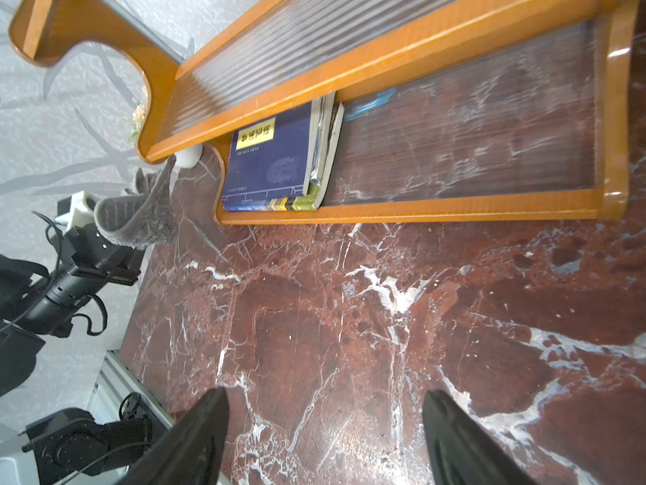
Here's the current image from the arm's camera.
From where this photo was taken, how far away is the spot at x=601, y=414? Its depth is about 0.18 metres.
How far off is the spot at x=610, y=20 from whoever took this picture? Close to 0.18 metres.
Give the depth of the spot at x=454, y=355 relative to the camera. 0.24 metres, roughly.
